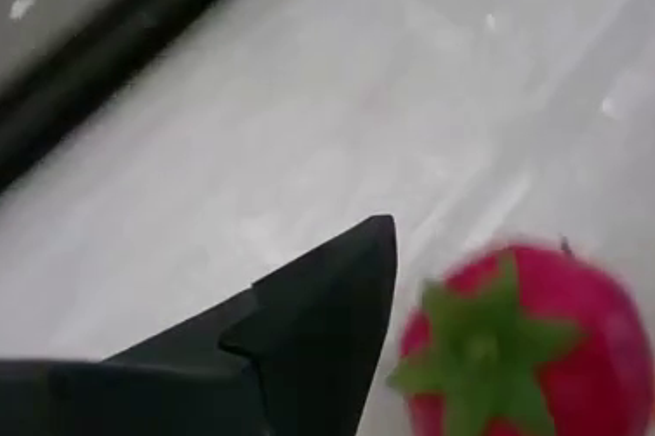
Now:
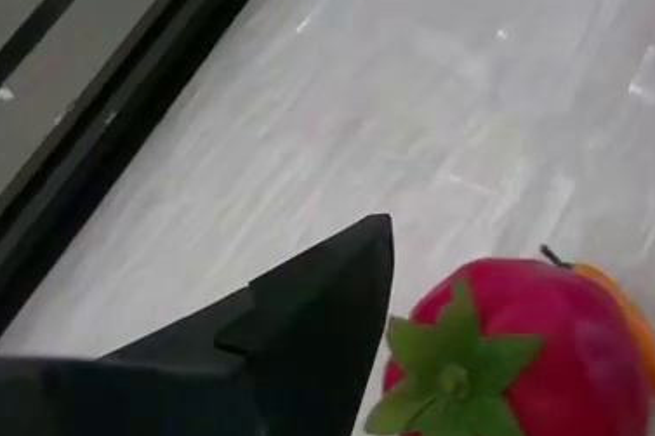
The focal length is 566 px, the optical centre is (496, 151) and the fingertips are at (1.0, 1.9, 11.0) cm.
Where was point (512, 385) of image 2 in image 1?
[541, 364]
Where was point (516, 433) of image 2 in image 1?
[543, 411]
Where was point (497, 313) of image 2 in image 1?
[534, 294]
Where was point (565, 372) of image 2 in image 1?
[591, 358]
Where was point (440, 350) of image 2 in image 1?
[472, 319]
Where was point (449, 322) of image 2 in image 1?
[486, 294]
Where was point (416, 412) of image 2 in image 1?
[440, 376]
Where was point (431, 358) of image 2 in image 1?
[462, 326]
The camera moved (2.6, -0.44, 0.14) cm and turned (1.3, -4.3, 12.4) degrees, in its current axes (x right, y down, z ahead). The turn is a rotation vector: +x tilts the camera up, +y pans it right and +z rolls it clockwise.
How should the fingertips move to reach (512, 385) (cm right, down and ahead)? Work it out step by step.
In image 1: (541, 364)
Lens distortion: small
With the camera's turn undone = (541, 364) rotated by (-1.3, 4.3, -12.4) degrees = (632, 362)
Parallax in x = 632 - 512 = 120 px
Pixels from centre = 632 - 496 = 136 px
Depth = (focal length * move right - pixels from centre * move ahead) / parallax = (566 * 2.6 - 136 * 0.14) / 120 = (1471.6 - 19.04) / 120 = 1452.56 / 120 = 12.1 cm
Right of the camera = (x - centre x) * depth / focal length = (512 - 496) * 12.1 / 566 = 0.3 cm
Down from the camera = (y - centre y) * depth / focal length = (385 - 151) * 12.1 / 566 = 5.0 cm
From the fingertips = (right, down, depth) - fingertips = (0.3, 5.0, 12.1) - (1.0, 1.9, 11.0) = (-0.7, 3.1, 1.1) cm
Is that point where the fingertips would close? no
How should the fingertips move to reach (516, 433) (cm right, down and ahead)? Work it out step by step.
In image 1: (543, 411)
Lens distortion: small
With the camera's turn undone = (543, 411) rotated by (-1.3, 4.3, -12.4) degrees = (644, 409)
Parallax in x = 644 - 516 = 128 px
Pixels from centre = 644 - 496 = 148 px
Depth = (focal length * move right - pixels from centre * move ahead) / parallax = (566 * 2.6 - 148 * 0.14) / 128 = (1471.6 - 20.72) / 128 = 1450.88 / 128 = 11.3 cm
Right of the camera = (x - centre x) * depth / focal length = (516 - 496) * 11.3 / 566 = 0.4 cm
Down from the camera = (y - centre y) * depth / focal length = (433 - 151) * 11.3 / 566 = 5.6 cm
From the fingertips = (right, down, depth) - fingertips = (0.4, 5.6, 11.3) - (1.0, 1.9, 11.0) = (-0.6, 3.7, 0.3) cm
Is that point where the fingertips would close? no
